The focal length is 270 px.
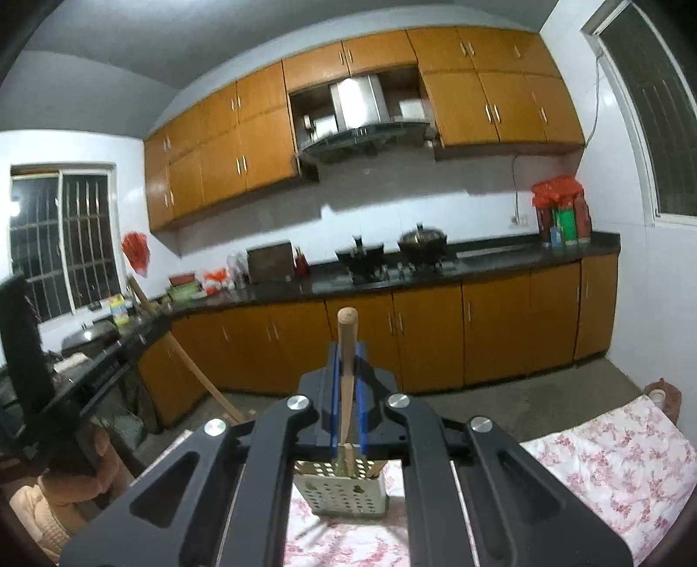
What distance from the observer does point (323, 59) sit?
1.341 meters

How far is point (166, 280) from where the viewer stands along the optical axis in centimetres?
217.4

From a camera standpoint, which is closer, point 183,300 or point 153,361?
point 153,361

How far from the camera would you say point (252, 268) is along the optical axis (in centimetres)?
211.7

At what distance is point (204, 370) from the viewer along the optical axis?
1.847 metres

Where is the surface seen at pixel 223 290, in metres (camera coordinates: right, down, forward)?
(-1.054, 0.051, 2.121)

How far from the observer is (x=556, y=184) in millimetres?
1372

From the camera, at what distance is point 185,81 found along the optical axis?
1.503 metres

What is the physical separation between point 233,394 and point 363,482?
1.952 metres

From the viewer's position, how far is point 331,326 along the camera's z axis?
59.87 inches

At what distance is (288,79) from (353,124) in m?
0.603

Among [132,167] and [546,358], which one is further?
[132,167]

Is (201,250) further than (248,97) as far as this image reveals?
Yes

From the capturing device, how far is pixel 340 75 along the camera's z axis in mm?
1354

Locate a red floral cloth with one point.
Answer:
(610, 457)

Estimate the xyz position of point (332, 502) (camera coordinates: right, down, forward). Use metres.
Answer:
(-0.022, 0.332, 0.310)

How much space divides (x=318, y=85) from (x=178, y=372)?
222.6 cm

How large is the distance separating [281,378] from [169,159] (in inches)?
80.22
